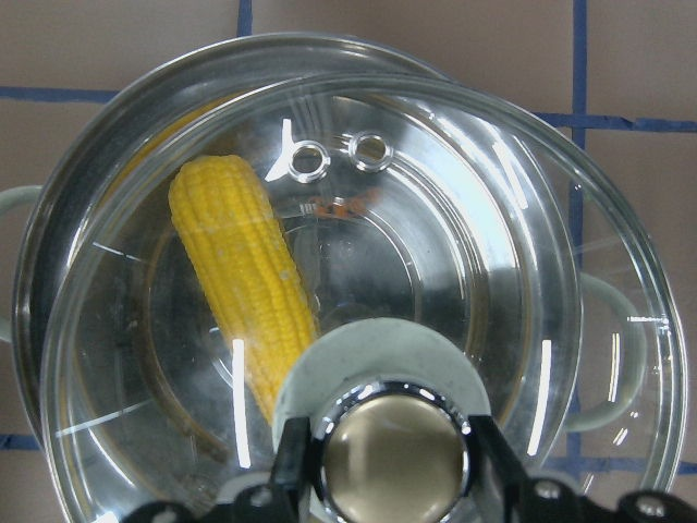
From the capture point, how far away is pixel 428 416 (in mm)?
139

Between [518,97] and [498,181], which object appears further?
[518,97]

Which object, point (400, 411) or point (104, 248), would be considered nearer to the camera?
point (400, 411)

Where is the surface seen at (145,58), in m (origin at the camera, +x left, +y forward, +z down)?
(0.145, 0.357, -0.143)

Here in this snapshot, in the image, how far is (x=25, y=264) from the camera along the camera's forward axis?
0.695 feet

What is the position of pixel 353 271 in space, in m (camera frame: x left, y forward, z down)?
(-0.001, 0.262, 0.005)

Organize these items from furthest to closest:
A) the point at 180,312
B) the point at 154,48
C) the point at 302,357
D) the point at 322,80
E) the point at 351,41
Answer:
the point at 154,48
the point at 180,312
the point at 351,41
the point at 322,80
the point at 302,357

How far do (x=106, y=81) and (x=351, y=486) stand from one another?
1.100ft

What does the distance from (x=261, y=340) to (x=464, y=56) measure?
251 millimetres

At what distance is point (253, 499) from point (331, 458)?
3.3 centimetres

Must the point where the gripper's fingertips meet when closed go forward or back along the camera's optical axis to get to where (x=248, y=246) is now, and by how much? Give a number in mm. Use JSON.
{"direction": "forward", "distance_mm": 76}

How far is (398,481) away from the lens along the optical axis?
0.447 feet

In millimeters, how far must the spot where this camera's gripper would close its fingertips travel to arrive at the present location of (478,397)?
33

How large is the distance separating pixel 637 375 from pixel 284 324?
168 mm

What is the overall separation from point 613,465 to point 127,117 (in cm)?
36.3

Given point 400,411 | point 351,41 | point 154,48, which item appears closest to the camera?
point 400,411

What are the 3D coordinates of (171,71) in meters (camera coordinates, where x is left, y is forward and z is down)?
(0.077, 0.217, -0.081)

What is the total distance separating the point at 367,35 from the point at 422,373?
281 mm

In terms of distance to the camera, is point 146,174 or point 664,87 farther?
point 664,87

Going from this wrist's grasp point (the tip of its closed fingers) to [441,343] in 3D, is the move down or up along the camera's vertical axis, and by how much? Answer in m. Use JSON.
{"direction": "up", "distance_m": 0.030}

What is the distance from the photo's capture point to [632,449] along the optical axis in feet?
1.130

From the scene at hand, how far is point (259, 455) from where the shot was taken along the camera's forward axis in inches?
9.78

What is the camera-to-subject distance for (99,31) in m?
0.358

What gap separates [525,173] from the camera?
0.217 metres

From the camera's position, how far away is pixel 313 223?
0.822 feet

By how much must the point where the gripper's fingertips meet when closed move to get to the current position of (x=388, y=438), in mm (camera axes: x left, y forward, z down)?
(2, -22, -9)

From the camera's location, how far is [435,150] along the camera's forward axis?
9.01 inches
